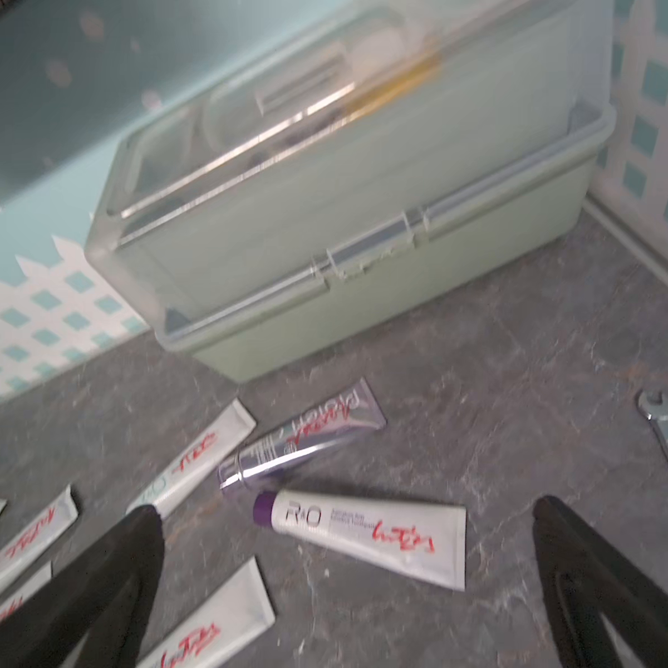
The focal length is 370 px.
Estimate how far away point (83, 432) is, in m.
0.504
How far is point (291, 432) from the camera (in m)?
0.367
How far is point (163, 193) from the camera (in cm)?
29.2
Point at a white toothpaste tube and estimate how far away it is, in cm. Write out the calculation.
Position in the image: (406, 536)
Edge pixels: (261, 525), (465, 549)
Span in pixels = sqrt((465 - 261)^2 + (549 - 525)^2) = 205 px
Physical span ≈ 16.6 cm
Distance = focal length * physical span / span in pixels = 370 * 16.6 / 205 = 30.0 cm
